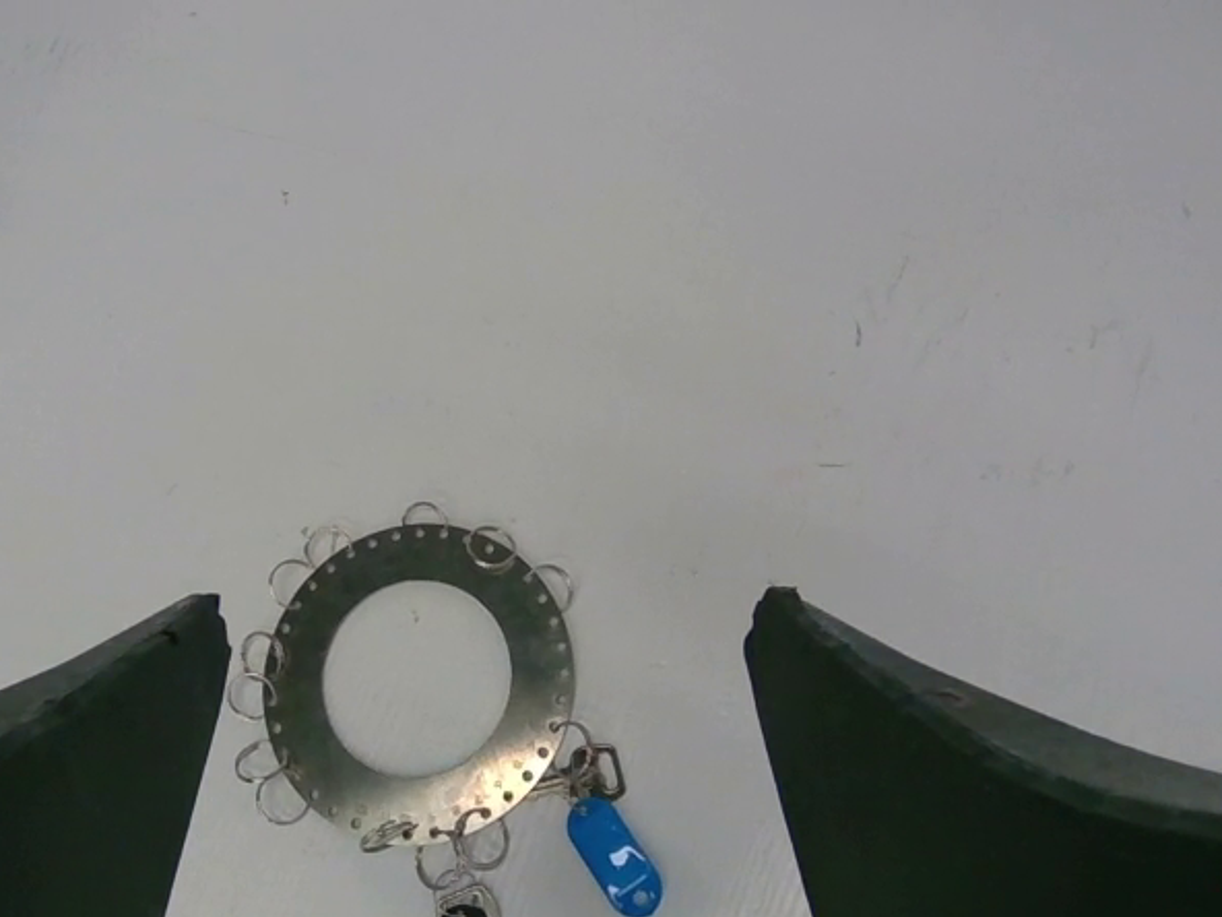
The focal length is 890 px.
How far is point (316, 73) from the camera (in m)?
0.542
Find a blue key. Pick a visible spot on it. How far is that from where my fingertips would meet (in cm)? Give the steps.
Where the fingertips would meet: pixel (487, 610), depth ≈ 14.9 cm
Blue key: pixel (624, 872), depth ≈ 34.2 cm
Ahead = object depth − fingertip depth = 34.2 − 14.9 = 19.3 cm
Right of the fingertips ≈ 5.1 cm
Down from the fingertips ≈ 12.4 cm
Straight-line distance = √(ahead² + right² + down²) = √(19.3² + 5.1² + 12.4²) = 23.5 cm
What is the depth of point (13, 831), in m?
0.082
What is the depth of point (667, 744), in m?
0.368
